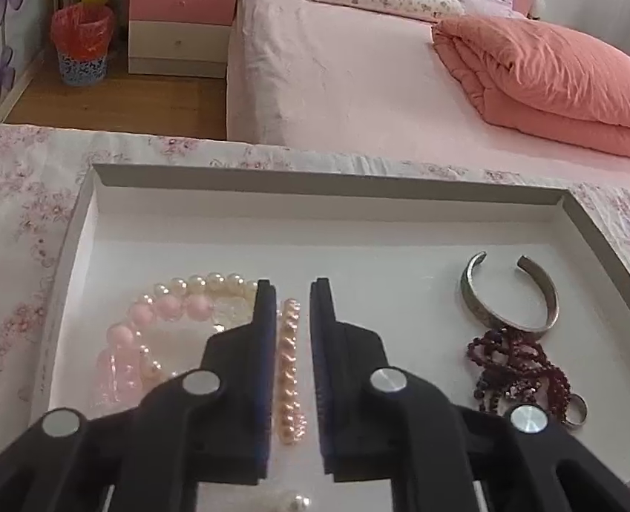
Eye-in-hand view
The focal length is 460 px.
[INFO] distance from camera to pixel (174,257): 23.1 cm.
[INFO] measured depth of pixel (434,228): 28.6 cm.
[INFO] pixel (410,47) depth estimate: 134.5 cm.
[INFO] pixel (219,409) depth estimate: 7.3 cm.
